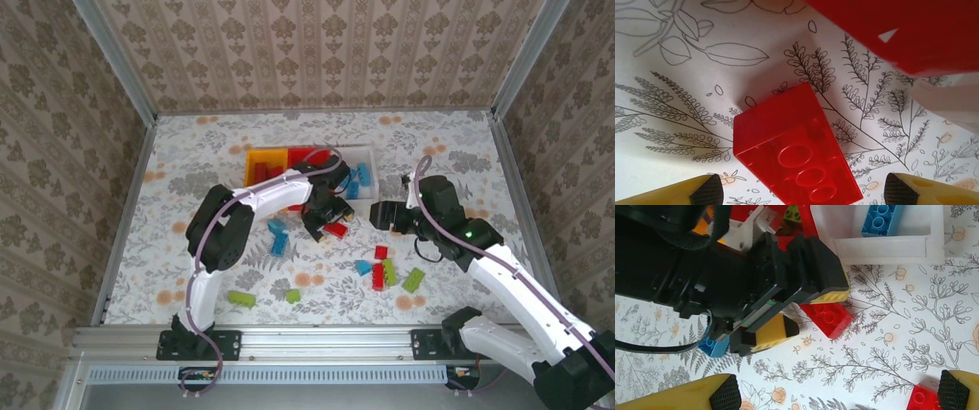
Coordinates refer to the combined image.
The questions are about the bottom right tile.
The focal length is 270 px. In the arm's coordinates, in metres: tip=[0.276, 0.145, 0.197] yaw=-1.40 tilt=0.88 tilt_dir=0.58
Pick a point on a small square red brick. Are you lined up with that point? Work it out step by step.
Small square red brick: at (924, 406)
Where the gripper would land if lowered vertically: (925, 380)
Error right in the picture ≈ -0.001 m
Error up in the picture ≈ -0.021 m
Picture right, in the arm's axes = (cos(yaw), sin(yaw)) = (cos(-1.40), sin(-1.40)) = (0.170, -0.985)
Picture up, in the arm's axes = (-sin(yaw), cos(yaw)) = (0.985, 0.170)
Move = error right * picture right + error up * picture up = -0.001 * (0.170, -0.985) + (-0.021) * (0.985, 0.170) = (-0.021, -0.003) m
Target = tip + move = (0.276, 0.145) + (-0.021, -0.003) = (0.255, 0.142) m
Length of the move = sqrt((-0.021)^2 + (-0.003)^2) = 0.021 m
Lined up (within 0.02 m)? 0.021 >= 0.02, so no
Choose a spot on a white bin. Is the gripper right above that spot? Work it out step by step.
White bin: at (882, 247)
Where the gripper would land if lowered vertically: (925, 380)
Error right in the picture ≈ -0.017 m
Error up in the picture ≈ 0.120 m
Picture right, in the arm's axes = (cos(yaw), sin(yaw)) = (cos(-1.40), sin(-1.40)) = (0.170, -0.985)
Picture up, in the arm's axes = (-sin(yaw), cos(yaw)) = (0.985, 0.170)
Move = error right * picture right + error up * picture up = -0.017 * (0.170, -0.985) + 0.120 * (0.985, 0.170) = (0.115, 0.037) m
Target = tip + move = (0.276, 0.145) + (0.115, 0.037) = (0.391, 0.182) m
Length of the move = sqrt(0.115^2 + 0.037^2) = 0.121 m
Lined up (within 0.02 m)? 0.121 >= 0.02, so no
